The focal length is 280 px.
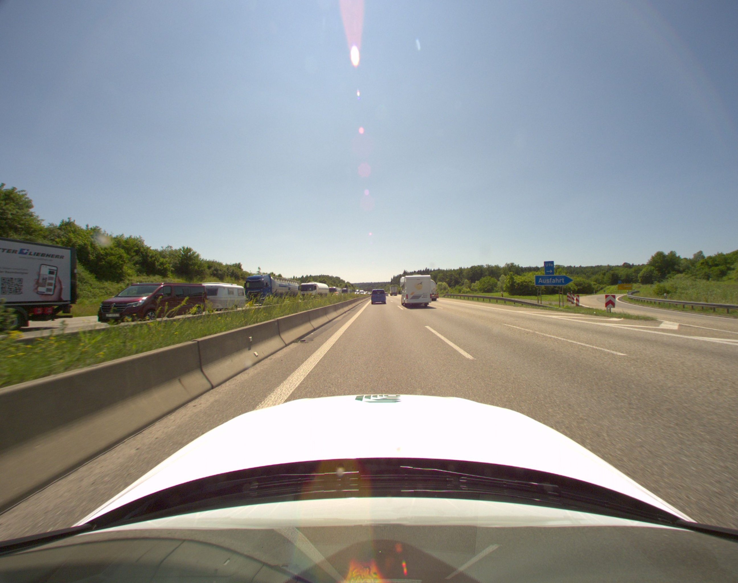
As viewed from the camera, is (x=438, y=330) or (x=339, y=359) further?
(x=438, y=330)

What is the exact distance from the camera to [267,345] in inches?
272

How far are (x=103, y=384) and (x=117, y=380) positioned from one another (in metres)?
0.12

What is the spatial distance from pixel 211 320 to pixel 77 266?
41.3 feet

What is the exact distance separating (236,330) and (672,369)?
828 cm

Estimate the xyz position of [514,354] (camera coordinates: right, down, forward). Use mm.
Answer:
(3258, 1476, 6387)

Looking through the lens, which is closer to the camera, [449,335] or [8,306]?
[8,306]

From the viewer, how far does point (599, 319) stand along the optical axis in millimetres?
13076

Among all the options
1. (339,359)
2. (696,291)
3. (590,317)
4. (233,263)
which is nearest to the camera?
(339,359)

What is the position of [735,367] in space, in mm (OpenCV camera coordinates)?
(6644, 1421, 5084)

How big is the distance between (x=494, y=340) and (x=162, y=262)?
4554 centimetres

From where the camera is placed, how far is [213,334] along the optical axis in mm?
4950

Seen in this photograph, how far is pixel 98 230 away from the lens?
3250 cm

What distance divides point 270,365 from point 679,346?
995 centimetres

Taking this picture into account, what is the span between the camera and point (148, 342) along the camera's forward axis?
12.7 feet

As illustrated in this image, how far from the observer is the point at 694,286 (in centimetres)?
3921

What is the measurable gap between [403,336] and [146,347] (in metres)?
6.94

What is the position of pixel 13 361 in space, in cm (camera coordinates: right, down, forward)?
(-320, 63, 245)

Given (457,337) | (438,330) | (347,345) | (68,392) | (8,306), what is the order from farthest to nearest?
1. (438,330)
2. (457,337)
3. (347,345)
4. (8,306)
5. (68,392)

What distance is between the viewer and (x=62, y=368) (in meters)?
2.73

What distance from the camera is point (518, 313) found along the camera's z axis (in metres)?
16.7

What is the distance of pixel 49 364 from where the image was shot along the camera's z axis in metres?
2.66

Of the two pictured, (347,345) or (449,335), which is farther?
(449,335)
